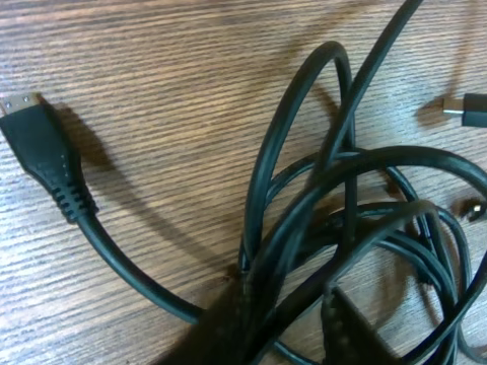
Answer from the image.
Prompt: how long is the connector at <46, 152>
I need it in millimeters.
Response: Around 45 mm, longest side.

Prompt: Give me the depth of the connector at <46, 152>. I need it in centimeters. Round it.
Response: I'd estimate 10 cm.

